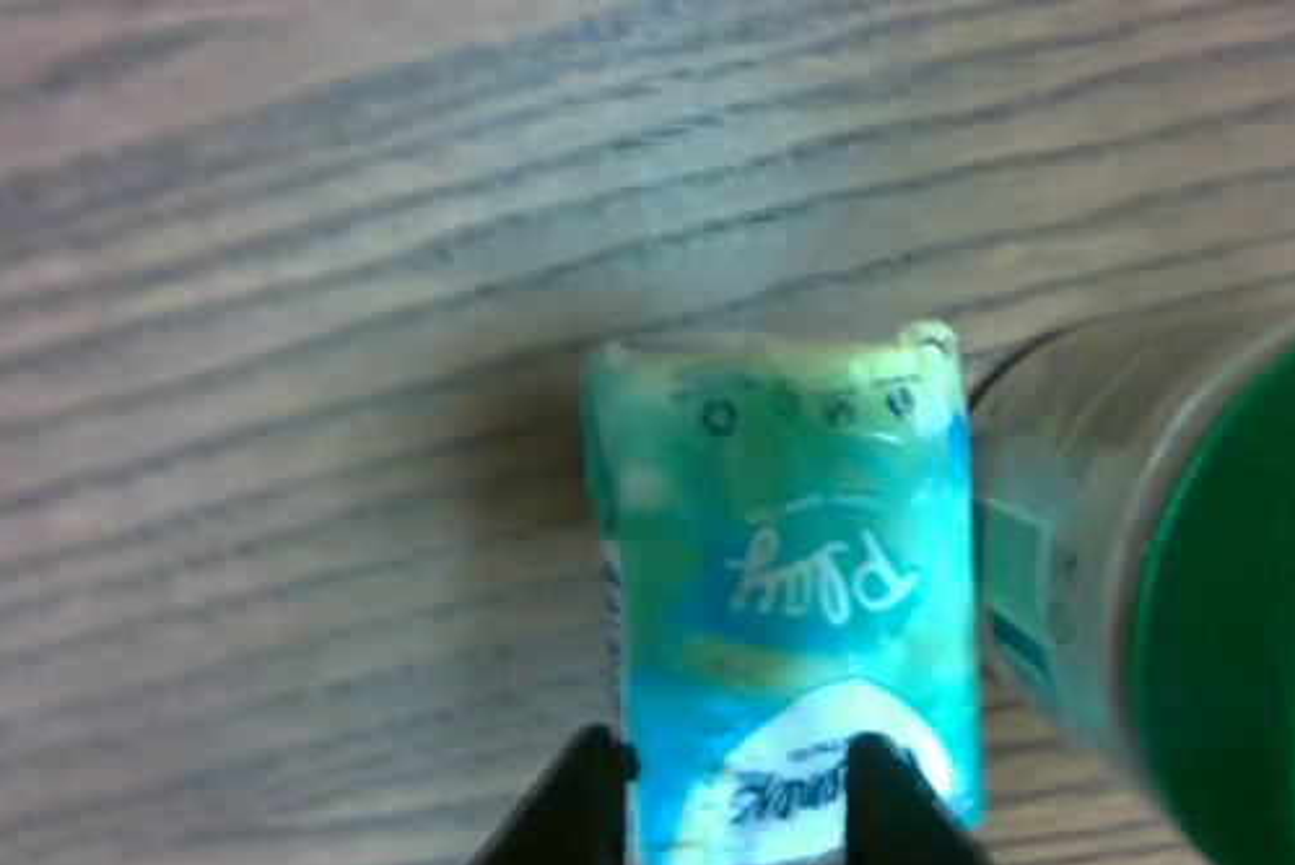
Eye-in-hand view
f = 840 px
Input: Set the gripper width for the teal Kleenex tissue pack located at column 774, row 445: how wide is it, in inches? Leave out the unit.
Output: 1.9
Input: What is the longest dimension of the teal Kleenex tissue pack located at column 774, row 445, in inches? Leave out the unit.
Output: 2.7
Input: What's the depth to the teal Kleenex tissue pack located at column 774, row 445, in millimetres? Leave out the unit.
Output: 103
